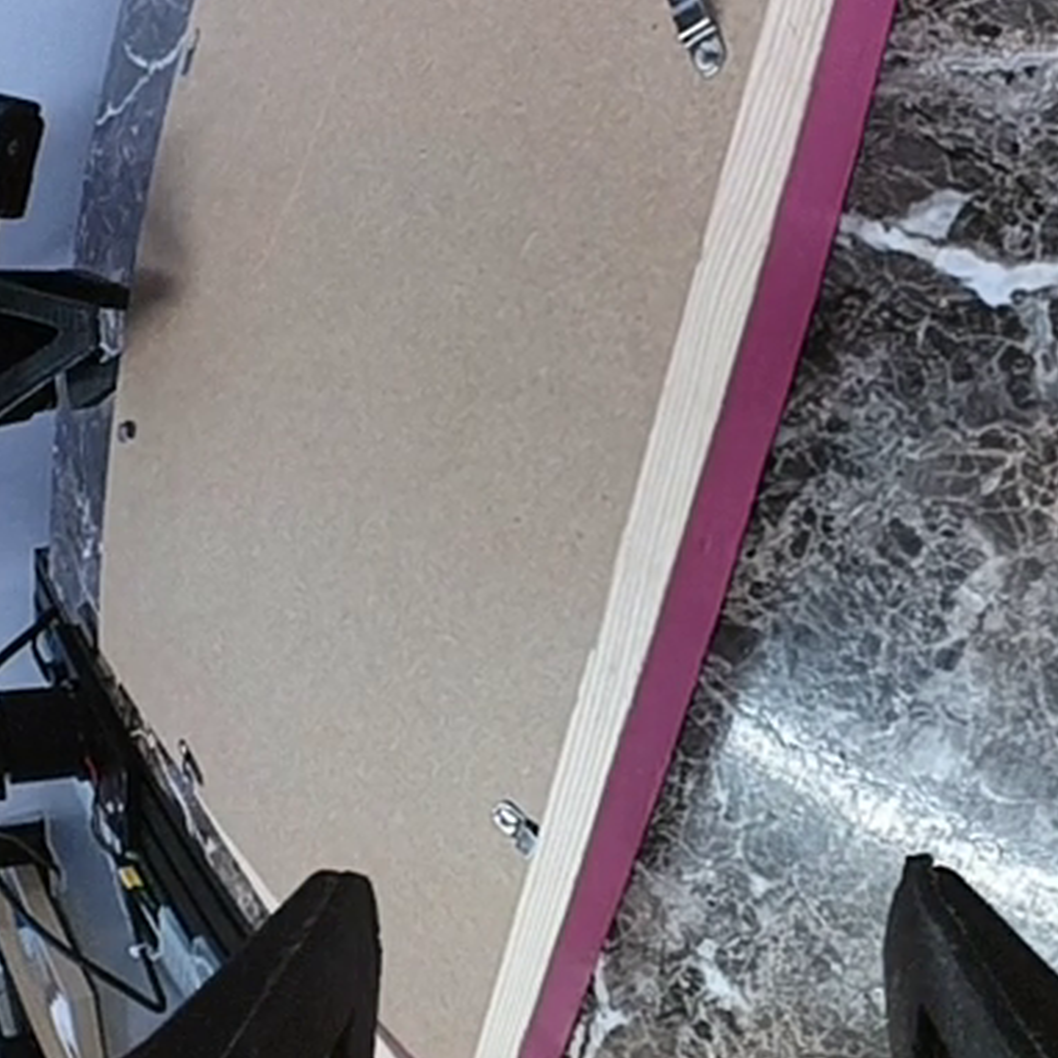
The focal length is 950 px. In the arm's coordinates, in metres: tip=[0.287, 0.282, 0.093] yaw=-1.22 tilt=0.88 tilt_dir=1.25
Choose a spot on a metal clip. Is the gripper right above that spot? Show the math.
Metal clip: at (693, 15)
Where the gripper would land: (958, 753)
Offset right in the picture ≈ -0.042 m
Offset up in the picture ≈ 0.141 m
Picture right, in the arm's axes = (cos(yaw), sin(yaw)) = (cos(-1.22), sin(-1.22)) = (0.344, -0.939)
Picture up, in the arm's axes = (-sin(yaw), cos(yaw)) = (0.939, 0.344)
Move = offset right × picture right + offset up × picture up = -0.042 × (0.344, -0.939) + 0.141 × (0.939, 0.344) = (0.118, 0.088) m
New position = tip + move = (0.287, 0.282) + (0.118, 0.088) = (0.405, 0.370) m
Distance to move = √(0.118² + 0.088²) = 0.147 m
Lined up (within 0.02 m)? 0.147 ≥ 0.02, so no
